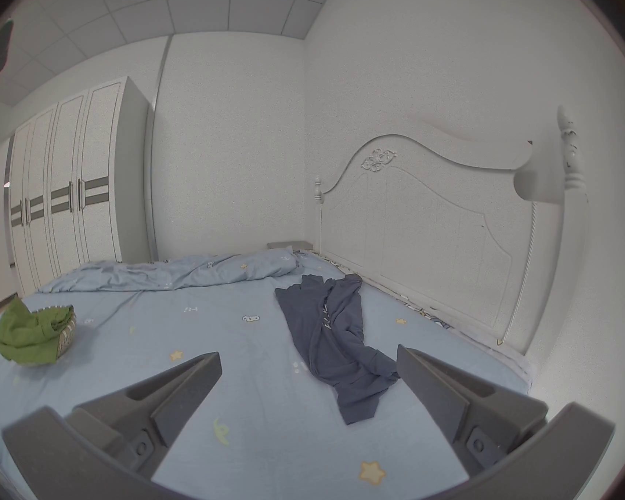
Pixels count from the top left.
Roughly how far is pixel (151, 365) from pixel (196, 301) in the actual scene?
approx. 34.7 cm
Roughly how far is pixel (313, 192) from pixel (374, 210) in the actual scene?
approx. 91.5 cm
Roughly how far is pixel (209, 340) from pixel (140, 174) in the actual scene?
approx. 183.3 cm
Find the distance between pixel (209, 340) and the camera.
approx. 41.5 cm
